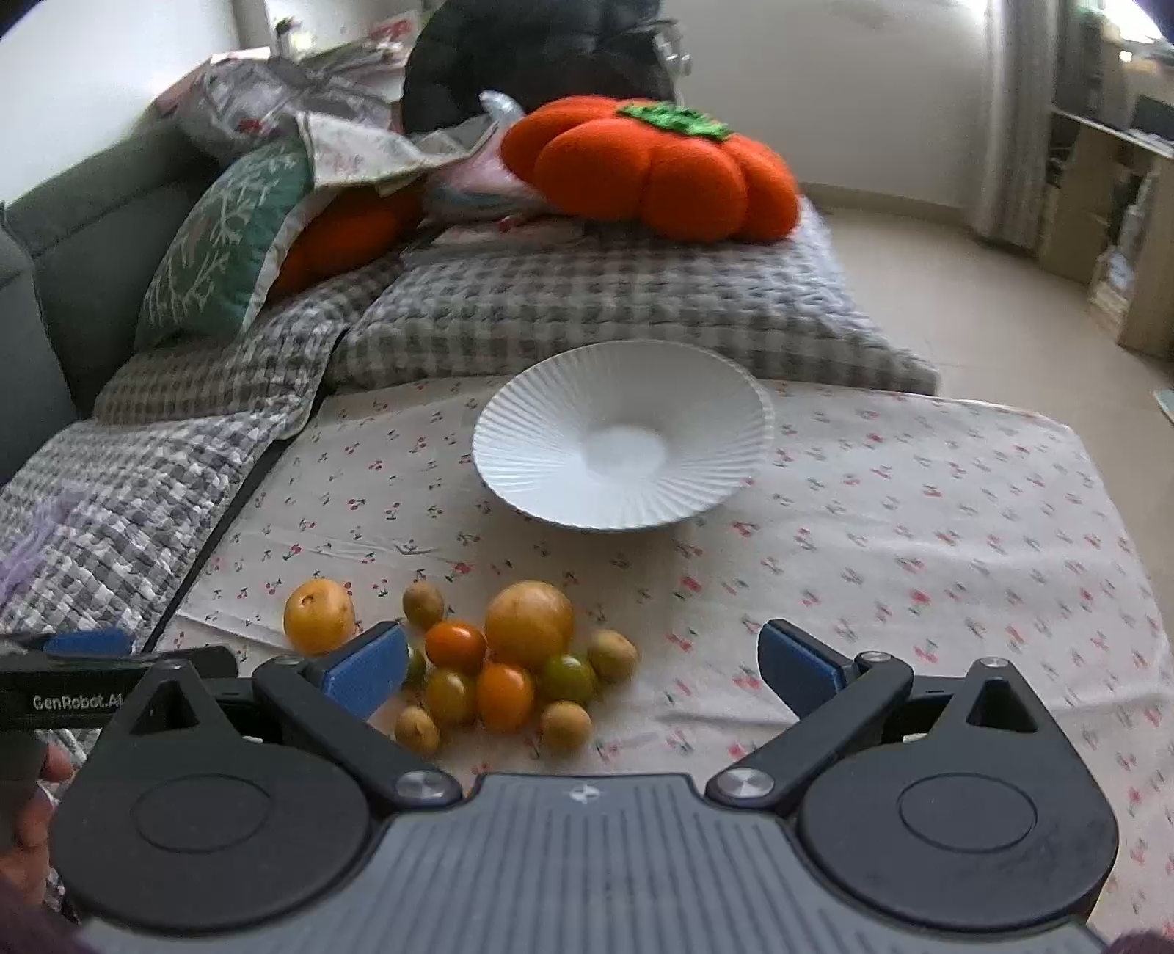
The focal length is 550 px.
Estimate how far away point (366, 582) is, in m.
0.37
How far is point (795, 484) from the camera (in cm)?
38.3
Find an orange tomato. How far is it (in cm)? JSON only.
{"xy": [454, 643], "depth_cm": 29.7}
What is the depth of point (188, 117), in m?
0.64
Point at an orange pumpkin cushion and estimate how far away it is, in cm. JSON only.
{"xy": [666, 166], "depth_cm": 48.1}
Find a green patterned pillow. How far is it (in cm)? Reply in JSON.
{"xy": [218, 269], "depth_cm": 50.6}
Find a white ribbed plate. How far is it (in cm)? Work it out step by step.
Pixel: (613, 435)
Edge pixels: (474, 435), (770, 435)
Apparent size = 770 − 474 = 296 px
Physical size ≈ 21.1 cm
Distance from the camera = focal length × physical size ÷ apparent size = 550 × 21.1 ÷ 296 = 39.2 cm
